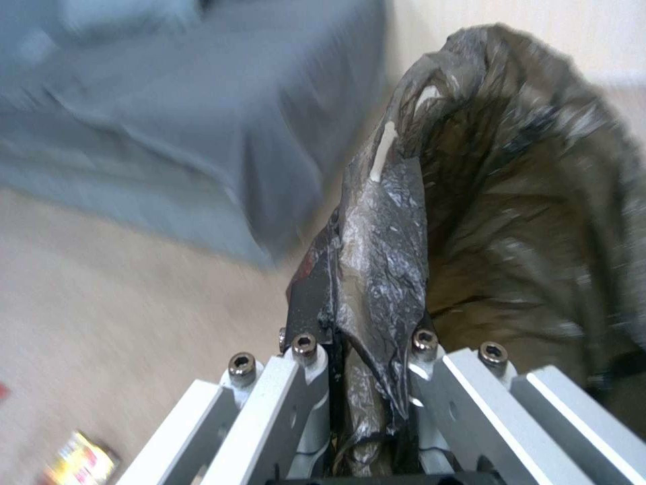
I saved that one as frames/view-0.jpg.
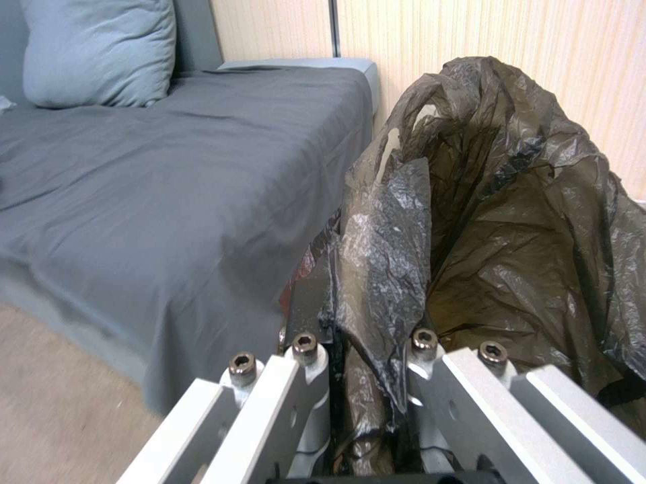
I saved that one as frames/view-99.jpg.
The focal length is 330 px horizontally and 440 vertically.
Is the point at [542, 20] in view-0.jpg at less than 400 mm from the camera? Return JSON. {"answer": false}
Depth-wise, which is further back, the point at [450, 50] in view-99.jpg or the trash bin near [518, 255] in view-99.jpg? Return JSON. {"answer": "point at [450, 50] in view-99.jpg"}
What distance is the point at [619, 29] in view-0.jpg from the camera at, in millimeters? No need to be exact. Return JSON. {"answer_mm": 866}
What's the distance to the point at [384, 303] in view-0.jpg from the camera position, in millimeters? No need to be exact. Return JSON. {"answer_mm": 111}
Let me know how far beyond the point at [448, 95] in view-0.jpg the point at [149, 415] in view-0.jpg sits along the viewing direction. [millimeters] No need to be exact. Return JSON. {"answer_mm": 391}
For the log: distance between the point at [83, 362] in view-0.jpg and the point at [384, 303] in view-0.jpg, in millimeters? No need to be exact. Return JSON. {"answer_mm": 740}
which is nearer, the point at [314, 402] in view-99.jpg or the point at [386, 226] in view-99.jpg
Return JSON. {"answer": "point at [314, 402] in view-99.jpg"}
